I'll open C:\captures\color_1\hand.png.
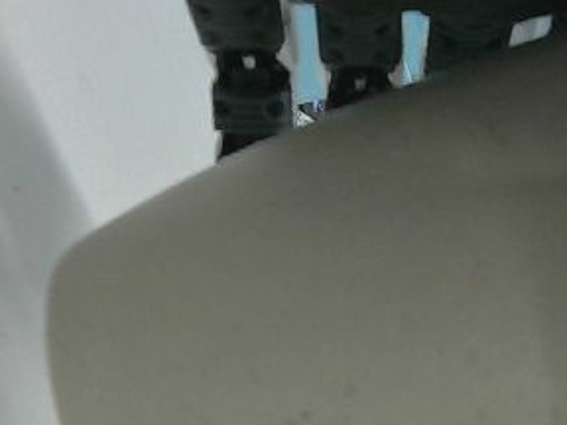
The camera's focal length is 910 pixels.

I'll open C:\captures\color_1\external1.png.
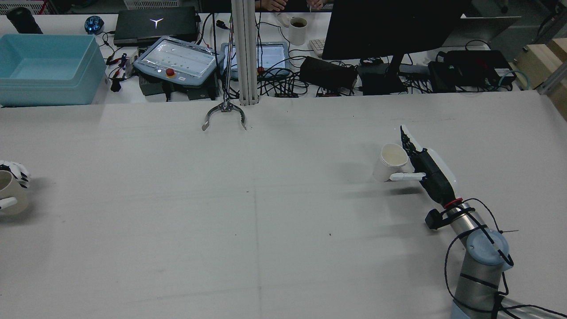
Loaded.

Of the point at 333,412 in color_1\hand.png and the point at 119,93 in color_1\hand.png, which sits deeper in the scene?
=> the point at 119,93 in color_1\hand.png
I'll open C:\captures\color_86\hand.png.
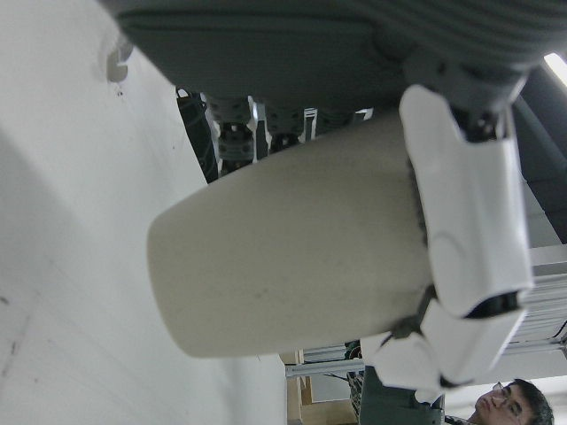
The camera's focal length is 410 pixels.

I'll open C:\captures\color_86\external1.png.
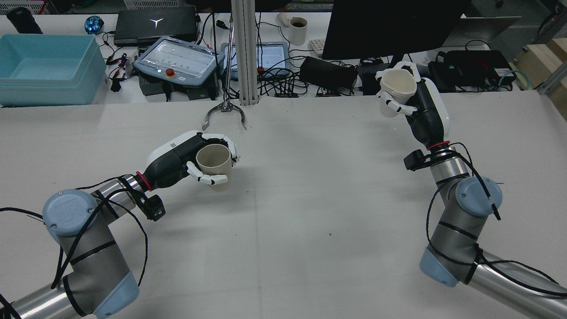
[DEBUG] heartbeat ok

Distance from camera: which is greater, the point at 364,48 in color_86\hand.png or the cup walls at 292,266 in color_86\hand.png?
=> the cup walls at 292,266 in color_86\hand.png
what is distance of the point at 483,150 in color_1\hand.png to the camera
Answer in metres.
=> ~0.102 meters
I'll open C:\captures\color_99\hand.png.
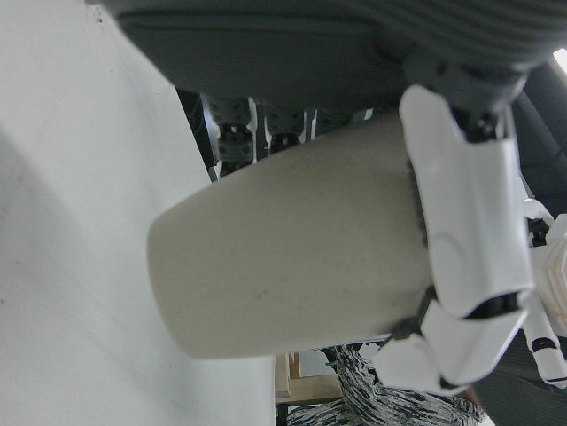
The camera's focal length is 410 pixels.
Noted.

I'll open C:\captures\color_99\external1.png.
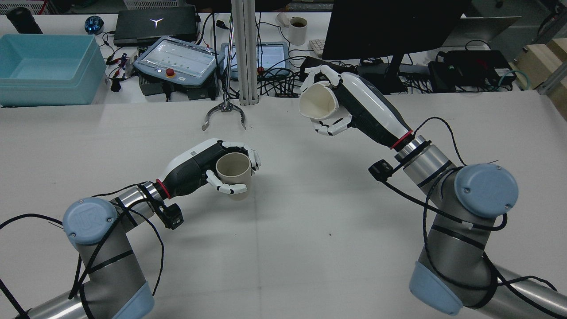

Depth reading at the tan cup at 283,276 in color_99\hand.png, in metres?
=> ~0.104 meters
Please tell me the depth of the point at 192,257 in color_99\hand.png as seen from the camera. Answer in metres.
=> ~0.114 meters
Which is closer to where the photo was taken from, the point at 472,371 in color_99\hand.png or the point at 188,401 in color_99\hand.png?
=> the point at 472,371 in color_99\hand.png
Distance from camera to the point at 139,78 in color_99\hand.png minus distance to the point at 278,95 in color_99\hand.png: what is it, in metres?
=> ~0.392 meters
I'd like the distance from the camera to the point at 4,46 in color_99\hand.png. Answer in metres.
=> ~0.266 meters
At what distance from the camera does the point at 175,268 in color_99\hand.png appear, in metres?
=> ~0.116 meters
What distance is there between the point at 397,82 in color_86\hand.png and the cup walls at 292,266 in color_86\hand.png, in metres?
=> ~0.049 meters
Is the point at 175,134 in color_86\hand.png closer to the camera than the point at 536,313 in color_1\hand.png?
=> nope
